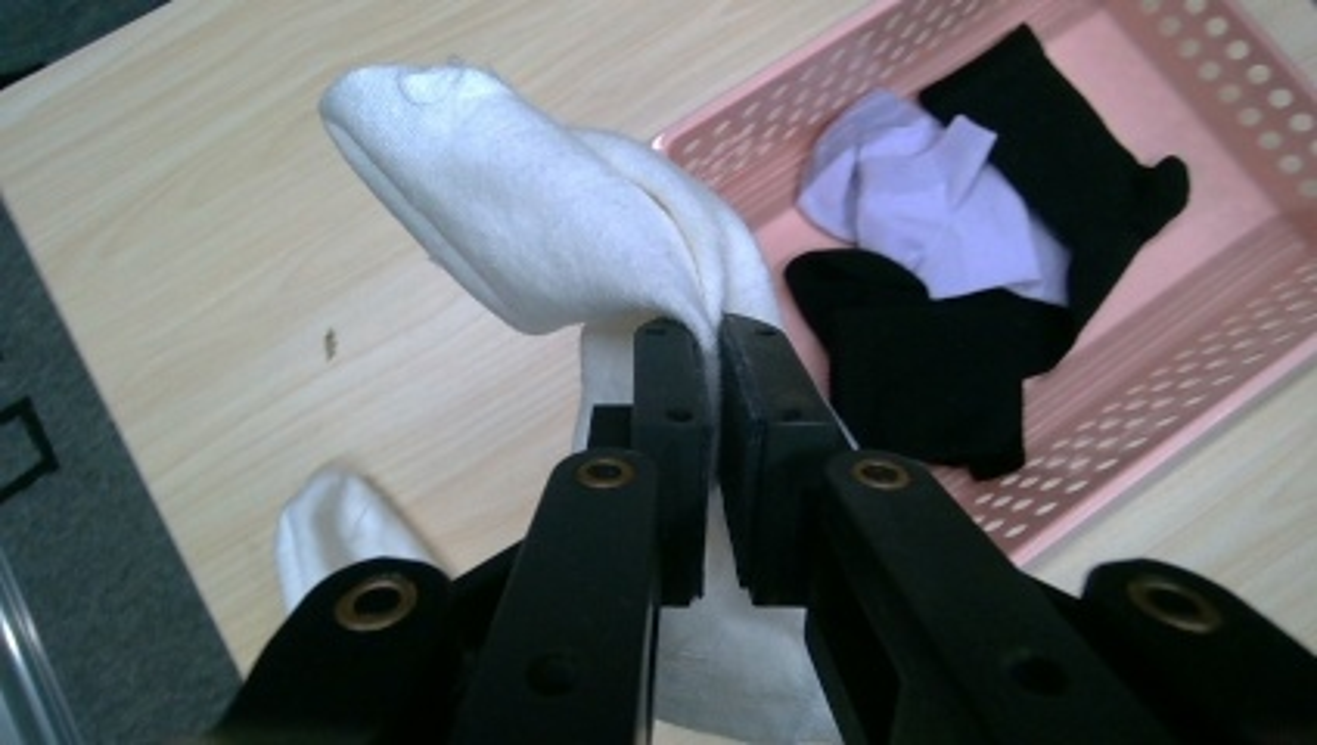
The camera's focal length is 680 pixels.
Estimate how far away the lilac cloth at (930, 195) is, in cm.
33.4
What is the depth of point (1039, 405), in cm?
33.1
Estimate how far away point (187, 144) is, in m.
0.356
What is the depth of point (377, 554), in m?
0.313
